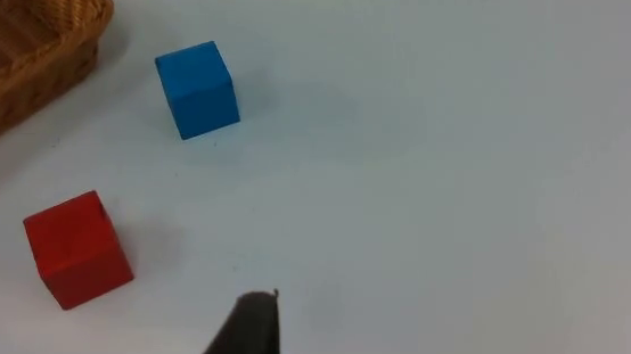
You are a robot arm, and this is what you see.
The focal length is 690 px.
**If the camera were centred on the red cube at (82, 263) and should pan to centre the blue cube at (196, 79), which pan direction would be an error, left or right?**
Left.

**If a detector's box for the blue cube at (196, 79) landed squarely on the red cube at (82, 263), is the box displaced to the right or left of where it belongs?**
Left.

